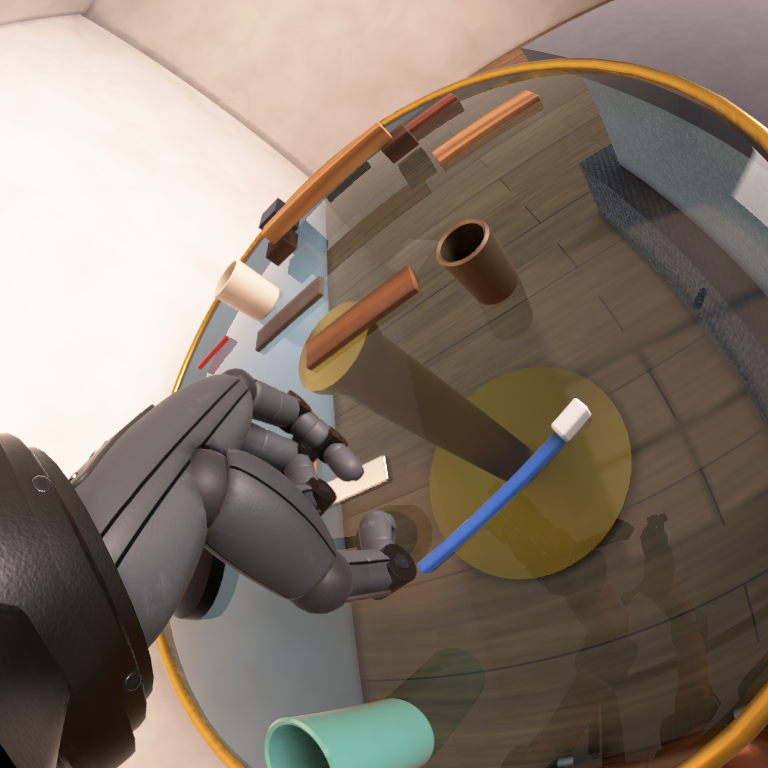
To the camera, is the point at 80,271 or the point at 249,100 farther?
the point at 249,100

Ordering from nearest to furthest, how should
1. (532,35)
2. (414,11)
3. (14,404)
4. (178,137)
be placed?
(14,404) → (178,137) → (414,11) → (532,35)

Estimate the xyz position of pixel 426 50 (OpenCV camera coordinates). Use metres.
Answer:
(0.313, -2.452, 2.042)

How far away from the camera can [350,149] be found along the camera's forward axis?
483mm

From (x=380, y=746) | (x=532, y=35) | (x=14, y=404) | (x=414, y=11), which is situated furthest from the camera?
(x=532, y=35)

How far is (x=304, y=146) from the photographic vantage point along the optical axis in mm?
2576

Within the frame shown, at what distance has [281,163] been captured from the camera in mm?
2448

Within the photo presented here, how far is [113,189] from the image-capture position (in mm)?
1054

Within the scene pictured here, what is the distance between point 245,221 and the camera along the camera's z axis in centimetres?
169.0

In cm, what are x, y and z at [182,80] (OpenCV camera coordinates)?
(-145.7, -219.5, 186.8)

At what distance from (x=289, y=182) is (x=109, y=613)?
2823 millimetres

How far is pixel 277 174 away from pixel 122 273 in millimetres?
1710

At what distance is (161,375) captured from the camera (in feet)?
3.136

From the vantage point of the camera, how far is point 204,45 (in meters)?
1.746

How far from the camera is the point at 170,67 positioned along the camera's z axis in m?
1.804

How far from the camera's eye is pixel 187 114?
5.632ft

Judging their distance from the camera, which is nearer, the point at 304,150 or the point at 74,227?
the point at 74,227

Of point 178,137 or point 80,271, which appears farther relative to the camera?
point 178,137

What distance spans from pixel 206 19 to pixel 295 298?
289.0cm

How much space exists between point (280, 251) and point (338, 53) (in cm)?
258.0

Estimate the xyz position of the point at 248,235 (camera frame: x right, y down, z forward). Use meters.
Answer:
(-0.648, -0.710, 1.654)

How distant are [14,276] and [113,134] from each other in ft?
3.256
